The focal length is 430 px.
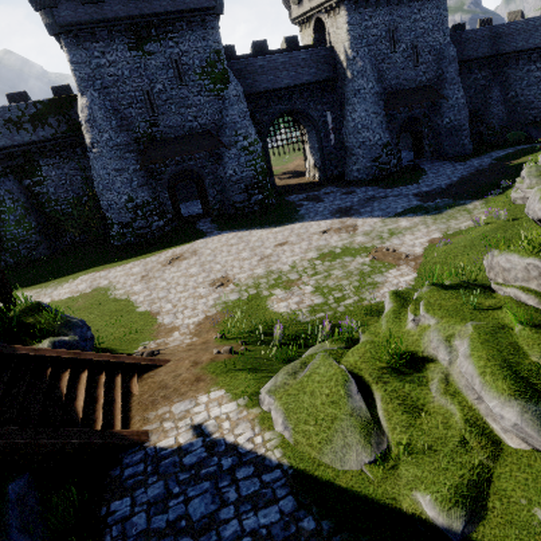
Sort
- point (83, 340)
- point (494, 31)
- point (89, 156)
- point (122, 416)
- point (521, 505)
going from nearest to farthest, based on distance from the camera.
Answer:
point (521, 505), point (122, 416), point (83, 340), point (89, 156), point (494, 31)

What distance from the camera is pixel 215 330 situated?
53.7ft

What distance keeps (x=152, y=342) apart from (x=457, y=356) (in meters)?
11.6

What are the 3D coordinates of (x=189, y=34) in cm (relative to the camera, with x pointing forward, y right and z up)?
(2824, -544, 1615)

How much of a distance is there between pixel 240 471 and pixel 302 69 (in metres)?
33.0

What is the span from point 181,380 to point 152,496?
3328 mm

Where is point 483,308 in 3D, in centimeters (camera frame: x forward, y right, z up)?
(974, 500, -85)

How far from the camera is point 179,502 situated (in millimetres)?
7765

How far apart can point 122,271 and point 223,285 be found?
753 cm

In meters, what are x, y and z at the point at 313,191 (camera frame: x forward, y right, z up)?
(34.81, 3.63, 6.66)

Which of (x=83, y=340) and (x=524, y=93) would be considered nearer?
(x=83, y=340)

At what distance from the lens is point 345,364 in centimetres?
927

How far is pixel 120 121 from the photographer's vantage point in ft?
94.5

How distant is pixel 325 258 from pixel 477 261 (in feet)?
22.7

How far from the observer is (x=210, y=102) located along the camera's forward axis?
30.1 m

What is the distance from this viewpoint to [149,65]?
28.2m

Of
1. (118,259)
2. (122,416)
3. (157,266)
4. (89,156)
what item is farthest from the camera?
(89,156)

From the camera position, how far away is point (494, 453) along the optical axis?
6932 mm

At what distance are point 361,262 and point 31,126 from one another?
24.7 metres

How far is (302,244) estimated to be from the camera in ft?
75.0

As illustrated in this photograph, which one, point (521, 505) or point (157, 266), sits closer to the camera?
point (521, 505)

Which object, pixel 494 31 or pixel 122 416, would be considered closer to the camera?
pixel 122 416

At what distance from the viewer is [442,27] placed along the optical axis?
109ft
